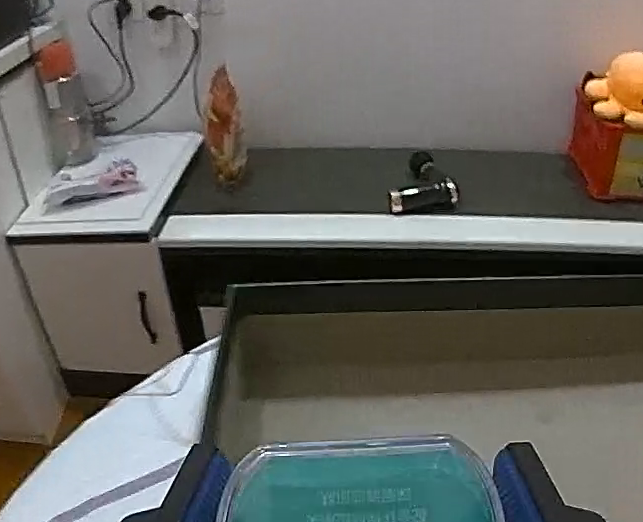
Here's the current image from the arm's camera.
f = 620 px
Checking: how far is point (38, 46) from my camera right now? Answer in inches. A rough figure will do.
Answer: 43 inches
camera to point (172, 267) distance pls
Answer in inches. A rough figure will do.
Answer: 42 inches
point (296, 458) further than 1.8 inches from cam
Write 1 for yes and 0 for no.
Answer: 1
How do point (29, 84) and point (253, 144) compare, which is closer to the camera?
Answer: point (29, 84)
What's the as-the-crow-flies distance from point (296, 458) to point (520, 104)? Answer in inches. A rough figure will do.
Answer: 49 inches
Along the viewing direction, how far away is point (57, 347)? Answer in inches. A rough figure will do.
Answer: 47 inches
What distance separates point (520, 104) from the camera? Answer in inches. A rough figure will do.
Answer: 48 inches
Give me the direct distance from point (172, 267) to point (253, 144). Answer in inches. A rough figure will do.
Answer: 15 inches
